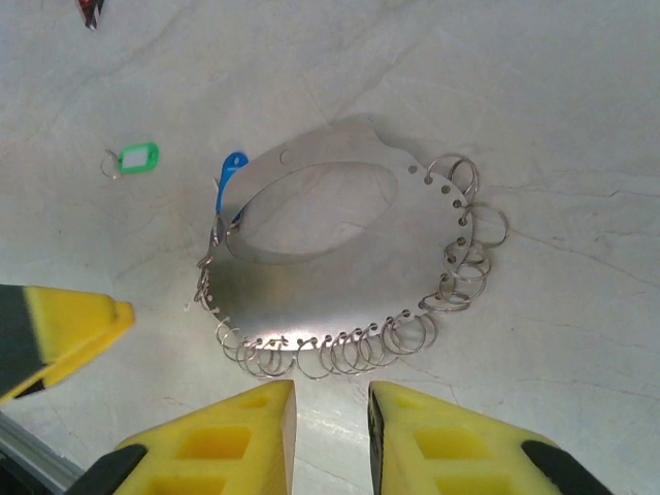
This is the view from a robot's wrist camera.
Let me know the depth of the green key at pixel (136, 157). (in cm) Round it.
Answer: 33 cm or so.
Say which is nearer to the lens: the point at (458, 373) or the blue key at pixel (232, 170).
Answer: Closer: the point at (458, 373)
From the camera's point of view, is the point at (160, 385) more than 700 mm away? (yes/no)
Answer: no
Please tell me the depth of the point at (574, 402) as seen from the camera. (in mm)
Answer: Roughly 171 mm from the viewpoint.
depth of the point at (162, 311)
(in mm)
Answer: The depth is 308 mm.
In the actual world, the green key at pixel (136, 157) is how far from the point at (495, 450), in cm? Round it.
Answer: approx 34 cm
